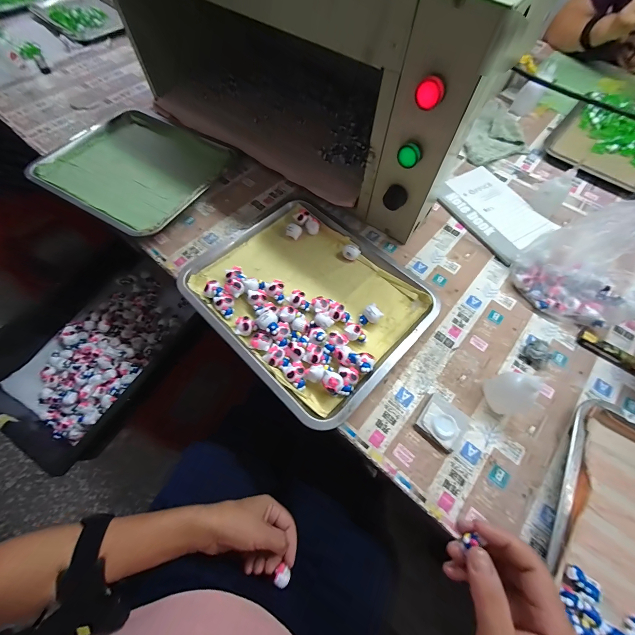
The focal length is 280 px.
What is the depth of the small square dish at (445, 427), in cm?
34.2
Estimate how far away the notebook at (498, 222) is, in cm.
51.0
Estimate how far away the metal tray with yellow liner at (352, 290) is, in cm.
41.2
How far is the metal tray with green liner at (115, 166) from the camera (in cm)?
53.3
